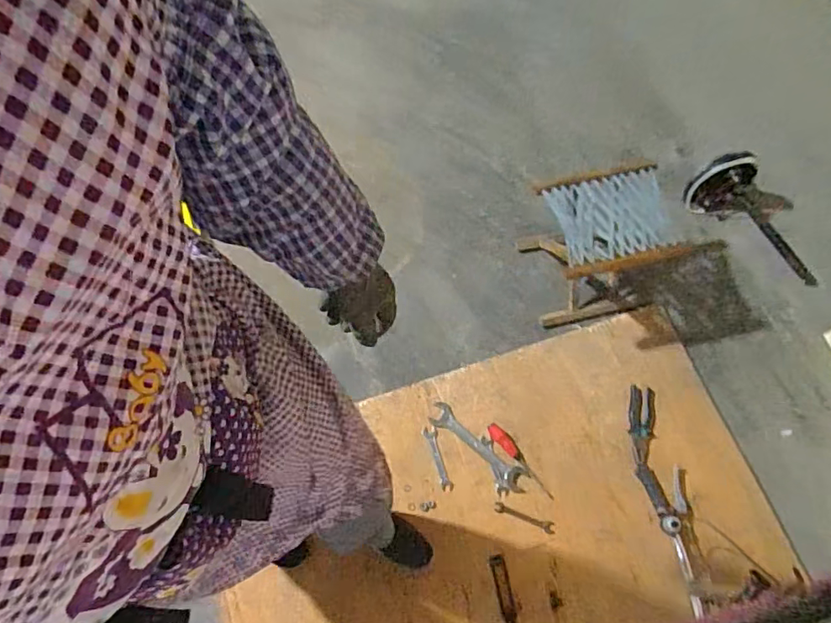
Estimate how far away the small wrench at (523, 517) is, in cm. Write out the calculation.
Opposite edges: (494, 504), (554, 529)
Actual span across the view ≈ 15.0 cm
Span in pixels = √((554 − 494)² + (529 − 504)²) = 65 px
Focal length ≈ 530 px
Distance from the camera = focal length × actual span / span in pixels = 530 × 15.0 / 65 = 122.3 cm
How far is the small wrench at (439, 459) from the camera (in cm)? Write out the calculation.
Opposite edges: (427, 427), (449, 491)
Actual span across the view ≈ 16.1 cm
Span in pixels = √((449 − 427)² + (491 − 427)²) = 68 px
Distance from the camera = focal length × actual span / span in pixels = 530 × 16.1 / 68 = 125.5 cm
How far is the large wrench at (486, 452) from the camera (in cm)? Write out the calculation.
Opposite edges: (434, 417), (523, 491)
Actual span across the view ≈ 27.7 cm
Span in pixels = √((523 − 434)² + (491 − 417)²) = 116 px
Distance from the camera = focal length × actual span / span in pixels = 530 × 27.7 / 116 = 126.6 cm
